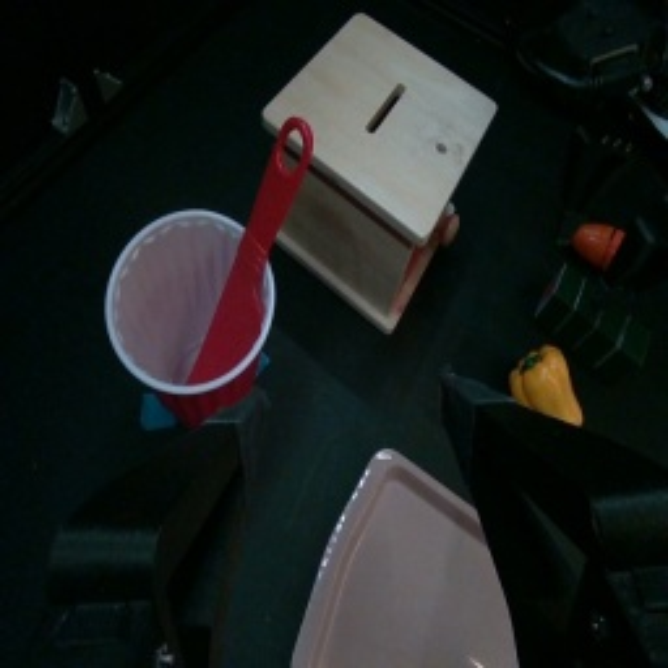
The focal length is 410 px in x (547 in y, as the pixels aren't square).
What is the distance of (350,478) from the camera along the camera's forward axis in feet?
1.064

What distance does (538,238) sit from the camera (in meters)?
0.447

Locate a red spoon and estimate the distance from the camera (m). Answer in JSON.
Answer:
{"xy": [262, 241], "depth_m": 0.256}

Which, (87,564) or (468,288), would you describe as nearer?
(87,564)

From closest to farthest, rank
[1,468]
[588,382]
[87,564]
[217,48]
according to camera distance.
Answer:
[87,564] → [1,468] → [588,382] → [217,48]

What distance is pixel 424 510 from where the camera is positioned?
321mm

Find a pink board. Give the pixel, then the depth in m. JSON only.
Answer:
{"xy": [395, 577], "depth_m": 0.299}

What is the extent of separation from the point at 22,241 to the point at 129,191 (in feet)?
0.323

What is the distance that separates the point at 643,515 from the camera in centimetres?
7.2

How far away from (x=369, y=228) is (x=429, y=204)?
5.0 centimetres

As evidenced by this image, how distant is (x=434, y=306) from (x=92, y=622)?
0.362 m

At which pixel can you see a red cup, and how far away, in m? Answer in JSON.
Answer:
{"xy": [189, 309], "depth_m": 0.314}

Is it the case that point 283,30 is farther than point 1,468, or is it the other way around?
point 283,30

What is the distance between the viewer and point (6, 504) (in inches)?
11.35

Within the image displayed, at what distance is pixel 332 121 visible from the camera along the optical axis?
12.96 inches

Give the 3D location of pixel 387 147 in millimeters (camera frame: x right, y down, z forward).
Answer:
(42, -114, 326)

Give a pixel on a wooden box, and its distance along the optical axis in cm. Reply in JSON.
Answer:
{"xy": [379, 157], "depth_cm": 32.0}

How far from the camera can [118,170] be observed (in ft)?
1.363

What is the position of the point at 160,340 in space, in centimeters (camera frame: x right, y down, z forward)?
(-12.8, 0.2, 29.8)

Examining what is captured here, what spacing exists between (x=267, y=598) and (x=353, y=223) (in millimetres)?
223

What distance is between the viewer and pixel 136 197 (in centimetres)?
40.5
